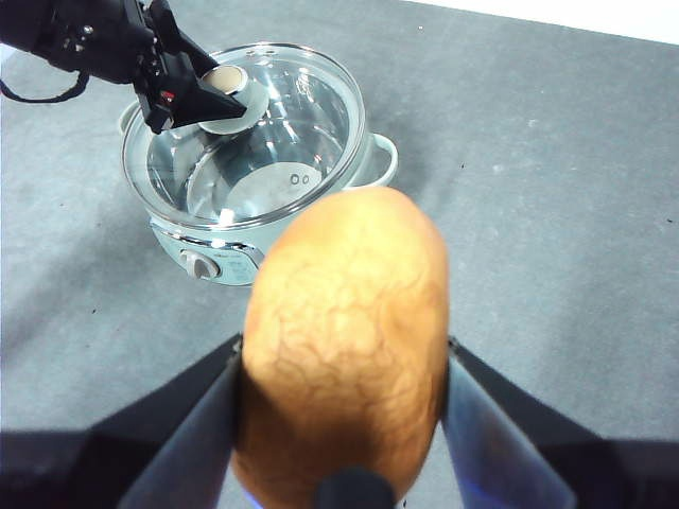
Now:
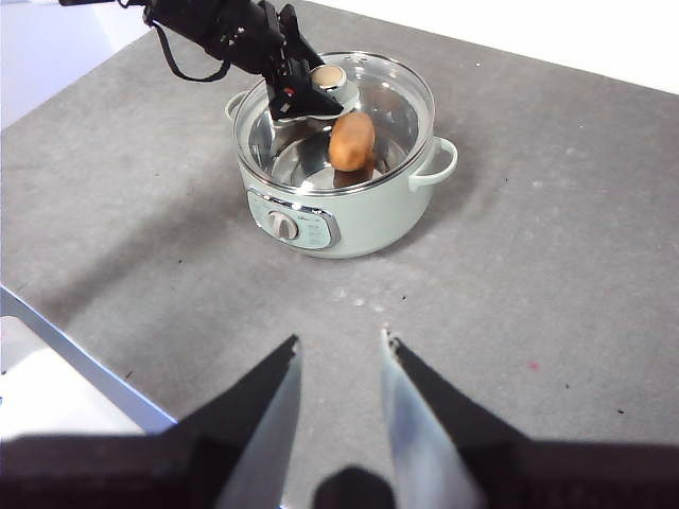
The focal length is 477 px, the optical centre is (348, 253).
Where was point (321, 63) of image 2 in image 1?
[213, 62]
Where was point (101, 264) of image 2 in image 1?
[4, 325]
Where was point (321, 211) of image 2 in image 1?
[242, 245]
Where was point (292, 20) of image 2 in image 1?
[165, 14]
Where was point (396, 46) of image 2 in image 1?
[325, 14]
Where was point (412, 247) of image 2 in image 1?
hidden
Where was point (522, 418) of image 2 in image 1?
hidden
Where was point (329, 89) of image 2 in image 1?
[229, 95]
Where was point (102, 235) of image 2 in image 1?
[3, 289]
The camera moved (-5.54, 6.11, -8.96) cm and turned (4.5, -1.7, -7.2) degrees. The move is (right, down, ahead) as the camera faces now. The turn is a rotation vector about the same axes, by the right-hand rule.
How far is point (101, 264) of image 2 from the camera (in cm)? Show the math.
Same point in image 1: (4, 325)
Lens distortion: small
Without the rotation = (4, 325) rotated by (-4.5, 1.7, 7.2) degrees = (13, 319)
Parallax in x = 13 − 101 = -88 px
Pixels from centre = 13 − 348 = -335 px
Depth = (focal length × move right − pixels from centre × move ahead) / parallax = (477 × (-5.54) − (-335) × (-8.96)) / (-88) = (-2642.58 − 3001.6) / (-88) = -5644.18 / (-88) = 64.1 cm
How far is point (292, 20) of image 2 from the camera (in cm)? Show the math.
Same point in image 1: (165, 14)
Lens distortion: small
Without the rotation = (165, 14) rotated by (-4.5, 1.7, 7.2) degrees = (215, 42)
Parallax in x = 215 − 292 = -77 px
Pixels from centre = 215 − 348 = -133 px
Depth = (focal length × move right − pixels from centre × move ahead) / parallax = (477 × (-5.54) − (-133) × (-8.96)) / (-77) = (-2642.58 − 1191.68) / (-77) = -3834.26 / (-77) = 49.8 cm
